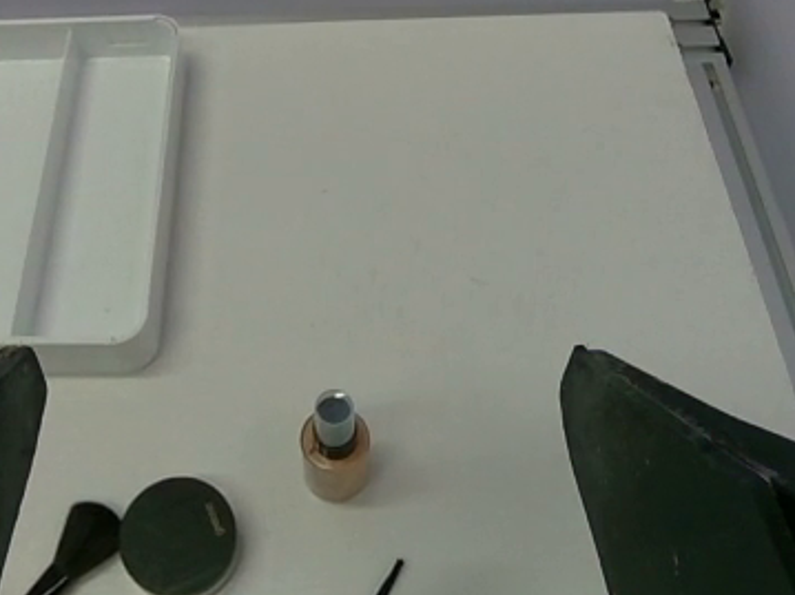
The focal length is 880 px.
Horizontally, is the gripper to the left or right of the tan bottle in the frame?
[A] left
[B] right
A

Measured directly from the gripper's fingertips, is the black compact more than 20cm away?
[A] Yes
[B] No
A

Moving the gripper 20cm ahead, are its fingertips left short of the tan bottle?
[A] No
[B] Yes
A

